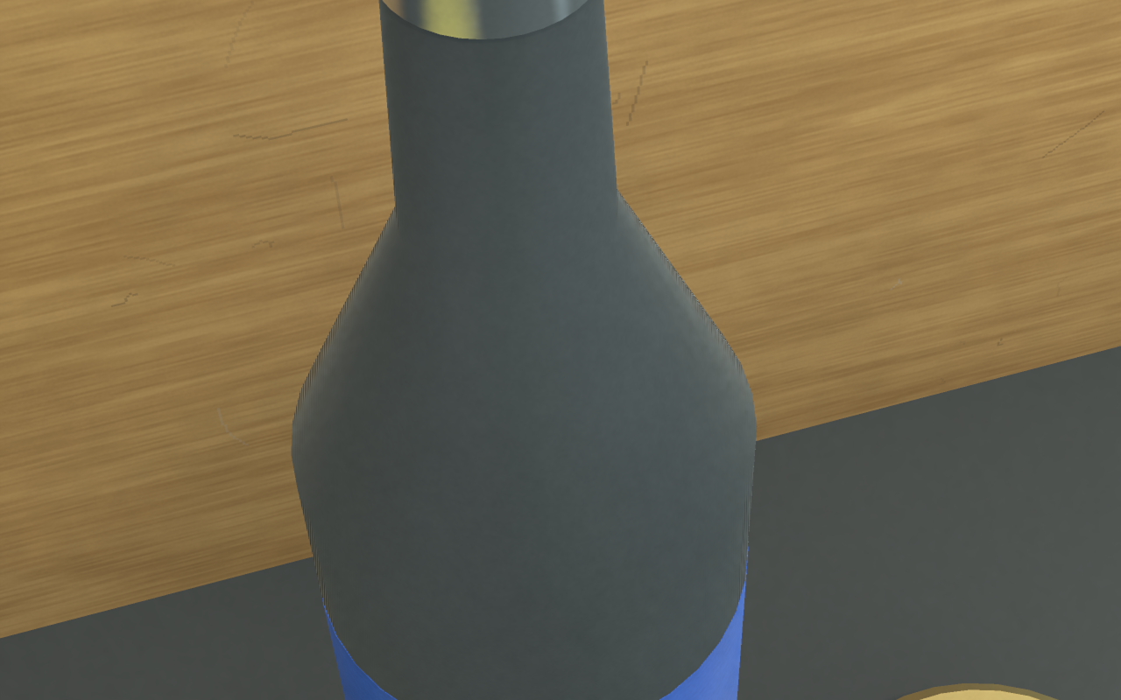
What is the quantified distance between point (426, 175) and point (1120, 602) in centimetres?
31.3

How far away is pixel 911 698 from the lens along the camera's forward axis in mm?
469

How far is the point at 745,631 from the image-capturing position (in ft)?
1.706

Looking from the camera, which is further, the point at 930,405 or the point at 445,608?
the point at 930,405

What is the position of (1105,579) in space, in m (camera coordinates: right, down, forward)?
(0.141, 0.060, 0.526)

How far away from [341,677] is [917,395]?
244mm

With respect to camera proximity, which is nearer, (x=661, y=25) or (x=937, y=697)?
(x=661, y=25)

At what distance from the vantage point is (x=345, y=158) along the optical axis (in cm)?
43.1

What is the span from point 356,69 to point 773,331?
15.4 cm

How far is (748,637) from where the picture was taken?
0.519 meters

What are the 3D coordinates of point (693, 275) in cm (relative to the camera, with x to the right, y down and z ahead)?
(3.2, -1.8, 49.5)

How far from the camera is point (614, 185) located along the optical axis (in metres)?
0.284

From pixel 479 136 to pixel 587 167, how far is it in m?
0.018

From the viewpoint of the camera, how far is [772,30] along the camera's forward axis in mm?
439

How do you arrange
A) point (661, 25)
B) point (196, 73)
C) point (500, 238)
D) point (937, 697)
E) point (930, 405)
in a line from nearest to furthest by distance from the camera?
1. point (500, 238)
2. point (196, 73)
3. point (661, 25)
4. point (937, 697)
5. point (930, 405)

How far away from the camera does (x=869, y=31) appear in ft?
1.470

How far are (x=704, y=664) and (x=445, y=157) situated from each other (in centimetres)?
11.9

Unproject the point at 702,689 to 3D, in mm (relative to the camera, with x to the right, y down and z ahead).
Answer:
(25, 59, 351)

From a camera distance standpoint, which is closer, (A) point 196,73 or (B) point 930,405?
(A) point 196,73

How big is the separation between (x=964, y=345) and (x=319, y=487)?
0.278 m

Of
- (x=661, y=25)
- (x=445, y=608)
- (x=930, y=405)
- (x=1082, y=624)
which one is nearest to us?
(x=445, y=608)

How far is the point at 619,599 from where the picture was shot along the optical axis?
1.014 ft

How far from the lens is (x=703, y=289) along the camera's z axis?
500 millimetres
